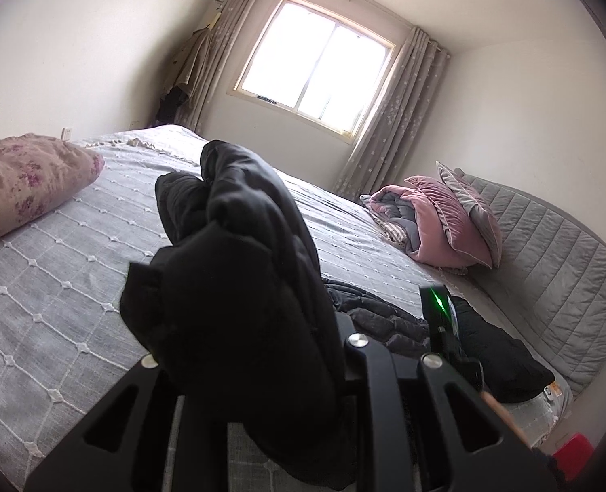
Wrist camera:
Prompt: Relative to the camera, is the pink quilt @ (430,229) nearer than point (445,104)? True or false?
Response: true

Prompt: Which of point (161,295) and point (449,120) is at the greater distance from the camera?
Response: point (449,120)

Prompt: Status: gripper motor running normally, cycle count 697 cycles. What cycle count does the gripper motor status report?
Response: The status reports a count of 697 cycles.

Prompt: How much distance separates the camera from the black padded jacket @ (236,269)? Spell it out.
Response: six centimetres

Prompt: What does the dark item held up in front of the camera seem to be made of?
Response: It seems to be made of soft black fabric.

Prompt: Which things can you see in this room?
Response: Bed, pillows, pink bedding, dark clothing, curtains, window, gripper

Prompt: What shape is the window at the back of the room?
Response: The window is rectangular.

